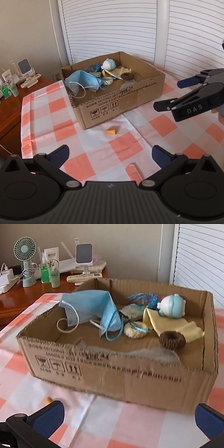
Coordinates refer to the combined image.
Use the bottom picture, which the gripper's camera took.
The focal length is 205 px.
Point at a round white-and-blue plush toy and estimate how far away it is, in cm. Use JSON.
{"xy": [172, 307], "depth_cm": 37.0}
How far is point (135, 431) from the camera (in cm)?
23.1
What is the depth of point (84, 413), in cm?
24.9
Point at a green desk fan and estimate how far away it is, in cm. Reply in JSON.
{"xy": [25, 250], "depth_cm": 66.1}
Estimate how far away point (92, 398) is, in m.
0.267
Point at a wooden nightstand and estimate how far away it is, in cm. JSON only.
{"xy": [27, 295], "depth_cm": 67.0}
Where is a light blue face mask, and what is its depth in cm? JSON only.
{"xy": [93, 305], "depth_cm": 35.7}
